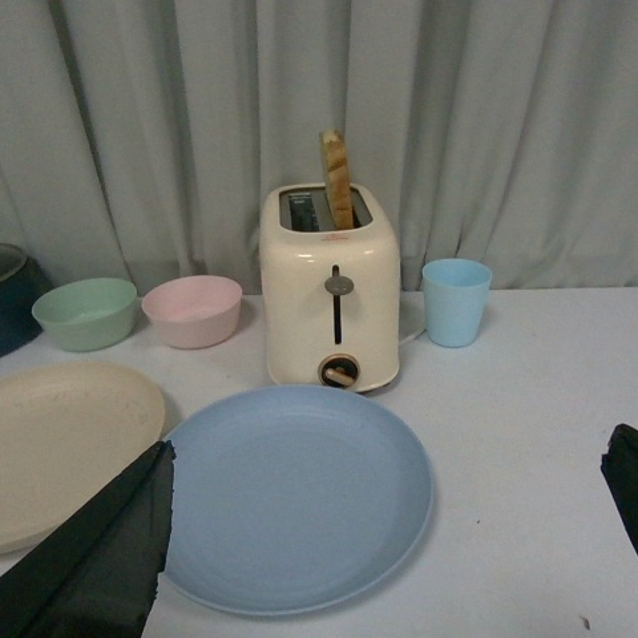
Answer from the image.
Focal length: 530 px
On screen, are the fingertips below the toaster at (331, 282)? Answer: Yes.
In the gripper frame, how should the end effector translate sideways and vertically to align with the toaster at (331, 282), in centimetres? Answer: The gripper should go 0.4 centimetres to the left and 12.2 centimetres down.
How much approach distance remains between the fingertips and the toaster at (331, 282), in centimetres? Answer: 32.7 centimetres.
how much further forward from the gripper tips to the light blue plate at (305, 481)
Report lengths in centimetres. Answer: 23.2 centimetres or so.
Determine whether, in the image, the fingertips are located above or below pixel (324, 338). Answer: The fingertips appear below pixel (324, 338) in the image.
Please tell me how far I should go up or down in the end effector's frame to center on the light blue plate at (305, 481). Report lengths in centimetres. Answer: That's 25.4 centimetres down, gripper frame.
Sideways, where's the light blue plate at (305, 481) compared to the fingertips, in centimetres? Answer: Should be 2.5 centimetres to the left.
